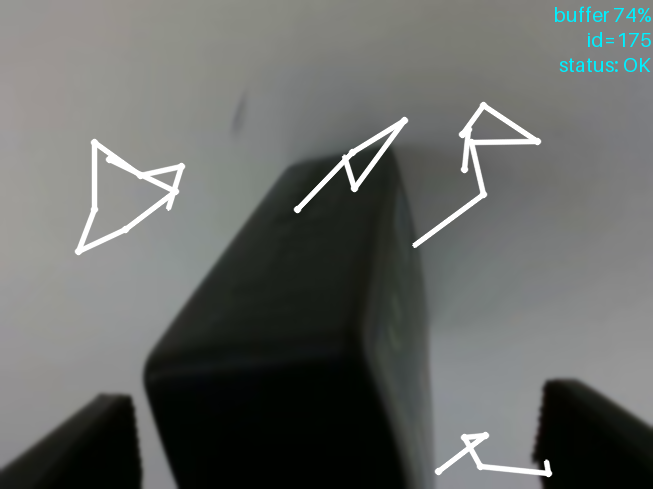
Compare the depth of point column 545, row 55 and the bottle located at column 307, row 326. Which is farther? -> Point column 545, row 55.
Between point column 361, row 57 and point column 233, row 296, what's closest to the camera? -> Point column 233, row 296.
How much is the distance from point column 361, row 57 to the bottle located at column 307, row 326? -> 0.103 meters.
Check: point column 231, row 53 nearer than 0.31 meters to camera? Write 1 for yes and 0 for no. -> 1
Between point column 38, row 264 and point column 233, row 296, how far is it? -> 0.140 meters.
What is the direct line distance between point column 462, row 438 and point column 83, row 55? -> 0.173 meters.
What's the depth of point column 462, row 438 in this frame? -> 0.216 meters.
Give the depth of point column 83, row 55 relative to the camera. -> 0.181 meters.
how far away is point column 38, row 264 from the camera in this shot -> 0.215 meters.
